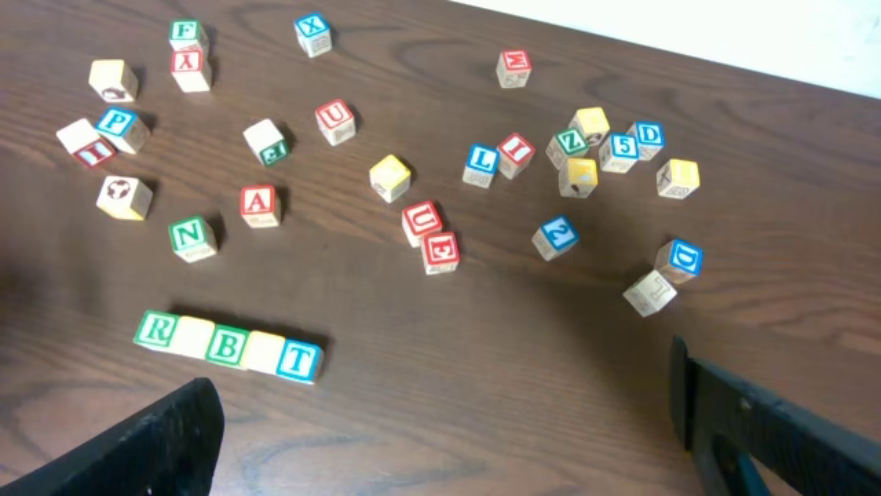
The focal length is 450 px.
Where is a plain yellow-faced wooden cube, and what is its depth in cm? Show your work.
Location: (588, 121)
Opposite edges: (577, 110), (605, 135)
Size in pixels = sqrt((605 - 577)^2 + (135 - 110)^2) = 38 px
Actual size: about 4.1 cm
Distance = focal length * actual size / size in pixels = 450 * 4.1 / 38 = 48.6 cm
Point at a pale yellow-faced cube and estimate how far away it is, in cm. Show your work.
Location: (677, 178)
Opposite edges: (678, 159), (678, 199)
Size in pixels = 199 - 159 = 40 px
Actual size: about 4.4 cm
Distance = focal length * actual size / size in pixels = 450 * 4.4 / 40 = 49.5 cm
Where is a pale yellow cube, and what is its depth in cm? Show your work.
Location: (264, 346)
Opposite edges: (258, 370), (267, 334)
Size in pixels = sqrt((267 - 258)^2 + (370 - 334)^2) = 37 px
Actual size: about 3.0 cm
Distance = focal length * actual size / size in pixels = 450 * 3.0 / 37 = 36.5 cm
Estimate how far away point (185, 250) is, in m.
0.401
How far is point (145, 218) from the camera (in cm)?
43.6
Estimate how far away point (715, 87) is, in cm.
56.8
